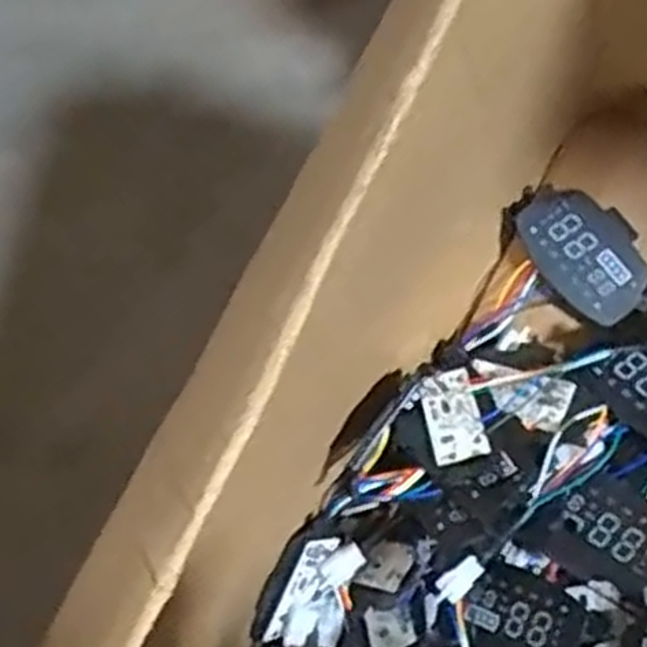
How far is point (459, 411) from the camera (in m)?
0.67
